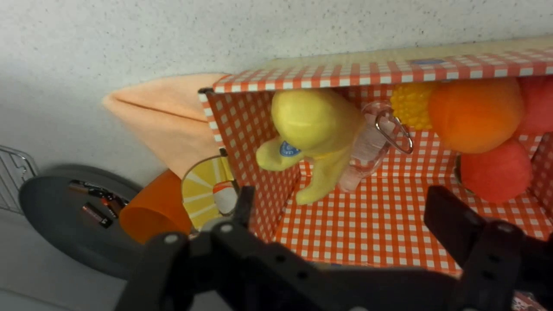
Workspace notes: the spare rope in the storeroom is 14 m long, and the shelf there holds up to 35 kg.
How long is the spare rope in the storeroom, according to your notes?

The spare rope is 14 m long.

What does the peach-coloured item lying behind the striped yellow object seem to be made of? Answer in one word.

Fabric

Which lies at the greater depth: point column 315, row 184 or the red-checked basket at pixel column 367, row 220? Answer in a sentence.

For point column 315, row 184 versus the red-checked basket at pixel column 367, row 220, the deeper object is the red-checked basket at pixel column 367, row 220.

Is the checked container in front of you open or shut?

The checked container is open.

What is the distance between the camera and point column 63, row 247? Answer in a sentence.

The distance from the camera to point column 63, row 247 is 52.9 cm.

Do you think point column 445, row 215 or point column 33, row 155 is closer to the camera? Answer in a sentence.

Of point column 445, row 215 and point column 33, row 155, the camera is closer to point column 445, row 215.

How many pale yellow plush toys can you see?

Just one.

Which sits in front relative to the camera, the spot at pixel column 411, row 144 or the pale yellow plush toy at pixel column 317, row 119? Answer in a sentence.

Measured from the camera, the closer of the spot at pixel column 411, row 144 and the pale yellow plush toy at pixel column 317, row 119 is the pale yellow plush toy.

